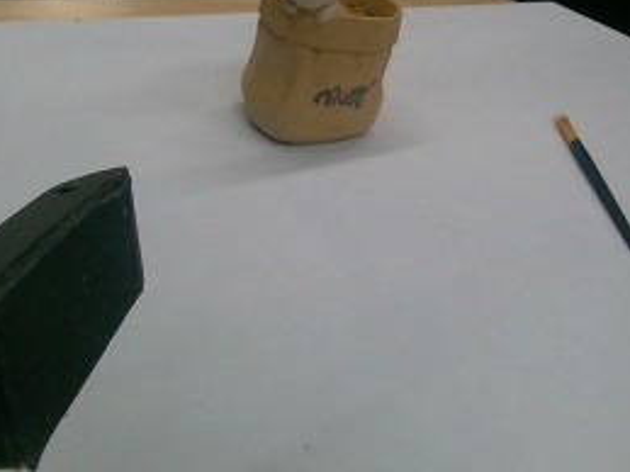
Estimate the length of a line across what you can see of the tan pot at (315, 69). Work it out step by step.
Real size ≈ 7.2 cm
Opposite edges: (254, 46), (382, 77)
Size in the image = √((382 - 254)² + (77 - 46)²) = 132 px
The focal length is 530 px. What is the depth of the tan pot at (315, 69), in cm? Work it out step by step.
Depth = focal length × real size / size in the image = 530 × 7.2 / 132 = 28.9 cm
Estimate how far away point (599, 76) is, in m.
0.505
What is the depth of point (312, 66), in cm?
27.3
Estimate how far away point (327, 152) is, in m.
0.304
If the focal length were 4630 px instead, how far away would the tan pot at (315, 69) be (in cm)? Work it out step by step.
Depth = focal length × real size / size in the image = 4630 × 7.2 / 132 = 252.5 cm
